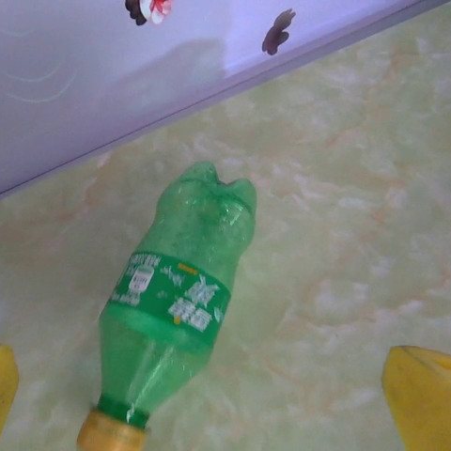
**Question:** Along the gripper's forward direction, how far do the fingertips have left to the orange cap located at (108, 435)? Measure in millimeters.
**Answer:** 27 millimeters

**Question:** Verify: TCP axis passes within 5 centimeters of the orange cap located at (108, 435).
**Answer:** no

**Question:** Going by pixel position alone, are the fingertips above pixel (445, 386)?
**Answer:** yes

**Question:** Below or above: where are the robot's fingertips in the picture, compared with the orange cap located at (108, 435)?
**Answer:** above

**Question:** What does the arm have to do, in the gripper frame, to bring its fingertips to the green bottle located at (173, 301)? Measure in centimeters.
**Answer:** left 1.2 centimeters, then down 4.3 centimeters, then forward 6.5 centimeters

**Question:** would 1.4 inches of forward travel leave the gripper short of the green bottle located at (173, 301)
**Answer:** yes

